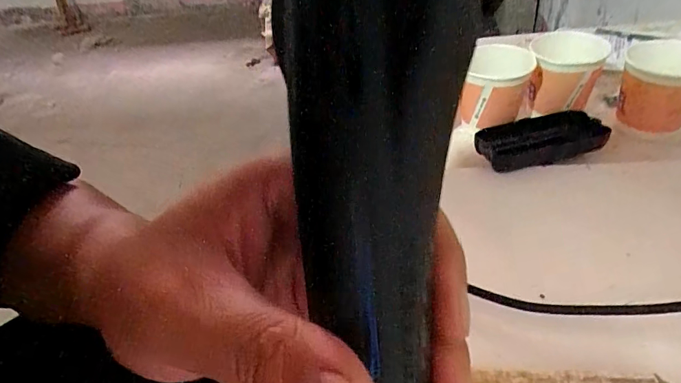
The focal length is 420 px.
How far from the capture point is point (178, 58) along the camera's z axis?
86.10 inches

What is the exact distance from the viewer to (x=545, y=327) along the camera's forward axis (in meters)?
0.267

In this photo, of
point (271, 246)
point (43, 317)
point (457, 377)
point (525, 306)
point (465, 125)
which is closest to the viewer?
point (457, 377)

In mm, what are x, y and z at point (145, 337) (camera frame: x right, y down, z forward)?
(-55, 41, 119)

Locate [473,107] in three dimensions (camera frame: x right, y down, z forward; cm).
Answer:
(13.3, -8.4, 42.5)

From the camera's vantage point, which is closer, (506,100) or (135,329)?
(135,329)

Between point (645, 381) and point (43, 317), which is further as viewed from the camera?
point (43, 317)

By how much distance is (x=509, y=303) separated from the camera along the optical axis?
0.892ft

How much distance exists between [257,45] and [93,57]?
94.4cm

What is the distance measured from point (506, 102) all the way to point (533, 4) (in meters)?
2.069

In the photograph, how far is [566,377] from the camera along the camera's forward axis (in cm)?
23.4

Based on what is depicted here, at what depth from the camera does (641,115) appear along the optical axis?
38.3 centimetres

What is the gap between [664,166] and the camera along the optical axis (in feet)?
1.197

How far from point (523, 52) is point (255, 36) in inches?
77.75

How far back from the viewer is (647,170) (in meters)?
0.362

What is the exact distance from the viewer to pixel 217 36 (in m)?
2.535

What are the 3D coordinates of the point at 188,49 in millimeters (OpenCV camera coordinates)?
(-777, -721, 2164)

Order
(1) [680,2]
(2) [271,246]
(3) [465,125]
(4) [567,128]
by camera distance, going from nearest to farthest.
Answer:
(2) [271,246]
(4) [567,128]
(3) [465,125]
(1) [680,2]

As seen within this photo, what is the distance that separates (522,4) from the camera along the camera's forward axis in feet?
6.944

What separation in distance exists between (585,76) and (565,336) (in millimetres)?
248

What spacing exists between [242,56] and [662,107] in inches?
79.19

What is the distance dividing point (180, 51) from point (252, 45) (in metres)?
0.366
